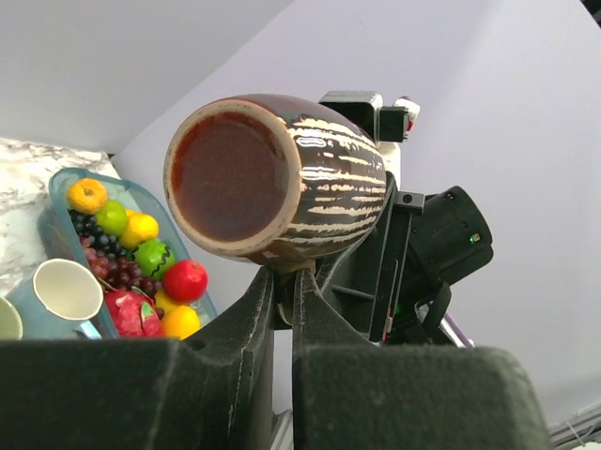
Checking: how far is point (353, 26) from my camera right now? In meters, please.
0.740 meters, roughly.
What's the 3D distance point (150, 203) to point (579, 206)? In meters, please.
roughly 0.824 meters
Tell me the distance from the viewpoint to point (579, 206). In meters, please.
Maybe 0.670 meters.
